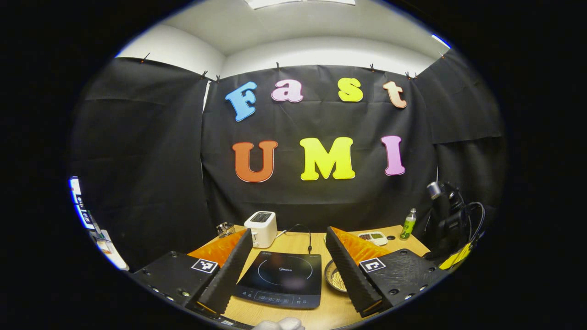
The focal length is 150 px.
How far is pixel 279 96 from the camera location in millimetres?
920

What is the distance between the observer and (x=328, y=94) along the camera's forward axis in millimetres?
884

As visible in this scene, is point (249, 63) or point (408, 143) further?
point (249, 63)

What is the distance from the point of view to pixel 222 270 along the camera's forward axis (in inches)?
2.44

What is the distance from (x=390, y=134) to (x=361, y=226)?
28.14 inches

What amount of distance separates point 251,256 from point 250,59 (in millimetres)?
1733

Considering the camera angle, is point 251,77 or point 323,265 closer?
point 323,265

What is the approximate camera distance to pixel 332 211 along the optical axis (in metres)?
0.831

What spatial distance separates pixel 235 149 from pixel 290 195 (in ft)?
1.599

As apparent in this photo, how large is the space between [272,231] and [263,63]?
145.6cm

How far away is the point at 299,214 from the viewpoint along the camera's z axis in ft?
2.808

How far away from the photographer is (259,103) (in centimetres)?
92.0

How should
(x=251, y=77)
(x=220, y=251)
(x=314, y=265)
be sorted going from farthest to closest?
(x=251, y=77) > (x=314, y=265) > (x=220, y=251)

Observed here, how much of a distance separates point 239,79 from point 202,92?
31.6 cm

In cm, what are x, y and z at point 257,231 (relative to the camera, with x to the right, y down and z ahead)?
(-15.3, 32.5, 57.9)

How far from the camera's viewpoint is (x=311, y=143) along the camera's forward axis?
0.885m

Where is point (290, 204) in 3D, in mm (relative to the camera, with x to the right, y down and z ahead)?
(-10, 260, 866)

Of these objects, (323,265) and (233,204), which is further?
(233,204)

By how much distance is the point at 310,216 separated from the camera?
0.847 m

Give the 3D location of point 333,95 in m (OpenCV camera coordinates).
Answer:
(0.282, -0.563, 0.880)

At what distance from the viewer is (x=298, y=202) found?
863 mm

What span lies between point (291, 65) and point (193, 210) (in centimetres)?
143.2

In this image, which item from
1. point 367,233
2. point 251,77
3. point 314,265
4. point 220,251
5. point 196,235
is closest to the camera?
point 220,251
